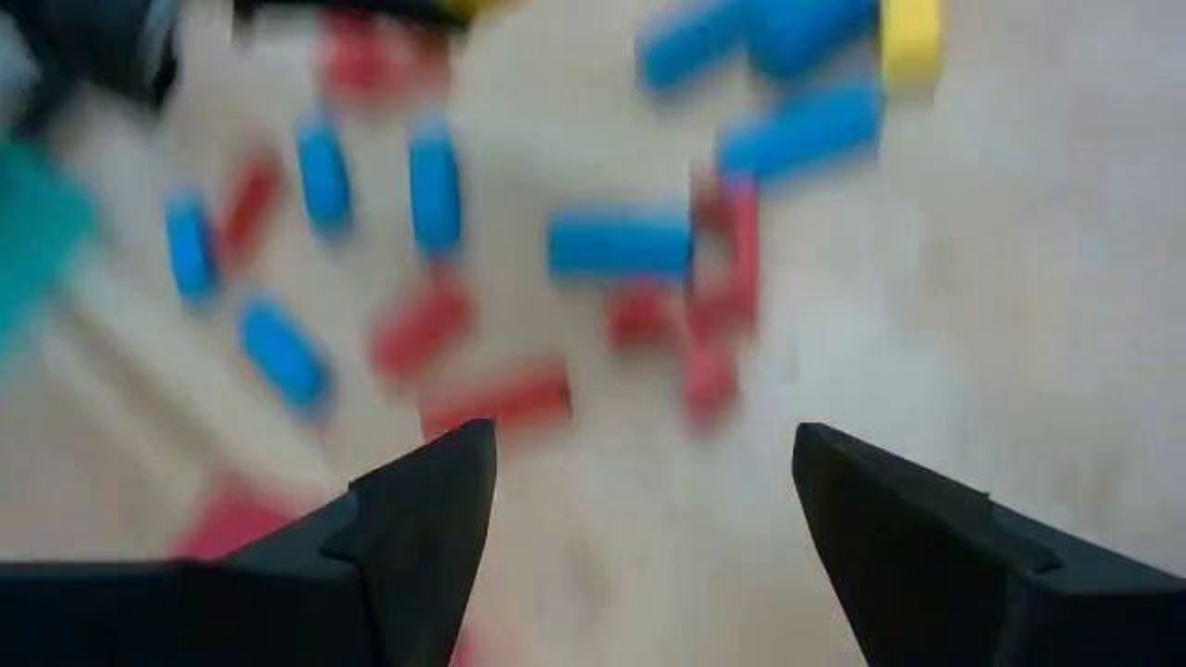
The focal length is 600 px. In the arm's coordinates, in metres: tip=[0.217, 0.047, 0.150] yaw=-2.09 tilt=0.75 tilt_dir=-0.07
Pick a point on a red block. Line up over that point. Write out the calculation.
Red block: at (525, 399)
Spot straight below the gripper: (766, 489)
Gap right in the picture ≈ -0.109 m
Gap up in the picture ≈ 0.044 m
Picture right, in the arm's axes = (cos(yaw), sin(yaw)) = (cos(-2.09), sin(-2.09)) = (-0.496, -0.868)
Picture up, in the arm's axes = (-sin(yaw), cos(yaw)) = (0.868, -0.496)
Move = gap right * picture right + gap up * picture up = -0.109 * (-0.496, -0.868) + 0.044 * (0.868, -0.496) = (0.092, 0.073) m
New position = tip + move = (0.217, 0.047) + (0.092, 0.073) = (0.309, 0.120) m
Distance to move = sqrt(0.092^2 + 0.073^2) = 0.117 m
Lined up already (within 0.02 m)? 0.117 >= 0.02, so no
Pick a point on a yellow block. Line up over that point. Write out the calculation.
Yellow block: at (899, 52)
Spot straight below the gripper: (766, 489)
Gap right in the picture ≈ 0.079 m
Gap up in the picture ≈ 0.201 m
Picture right, in the arm's axes = (cos(yaw), sin(yaw)) = (cos(-2.09), sin(-2.09)) = (-0.496, -0.868)
Picture up, in the arm's axes = (-sin(yaw), cos(yaw)) = (0.868, -0.496)
Move = gap right * picture right + gap up * picture up = 0.079 * (-0.496, -0.868) + 0.201 * (0.868, -0.496) = (0.135, -0.168) m
New position = tip + move = (0.217, 0.047) + (0.135, -0.168) = (0.352, -0.121) m
Distance to move = sqrt(0.135^2 + (-0.168)^2) = 0.216 m
Lined up already (within 0.02 m)? 0.216 >= 0.02, so no
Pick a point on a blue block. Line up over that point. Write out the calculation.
Blue block: at (434, 178)
Spot straight below the gripper: (766, 489)
Gap right in the picture ≈ -0.178 m
Gap up in the picture ≈ 0.183 m
Picture right, in the arm's axes = (cos(yaw), sin(yaw)) = (cos(-2.09), sin(-2.09)) = (-0.496, -0.868)
Picture up, in the arm's axes = (-sin(yaw), cos(yaw)) = (0.868, -0.496)
Move = gap right * picture right + gap up * picture up = -0.178 * (-0.496, -0.868) + 0.183 * (0.868, -0.496) = (0.247, 0.064) m
New position = tip + move = (0.217, 0.047) + (0.247, 0.064) = (0.464, 0.111) m
Distance to move = sqrt(0.247^2 + 0.064^2) = 0.255 m
Lined up already (within 0.02 m)? 0.255 >= 0.02, so no
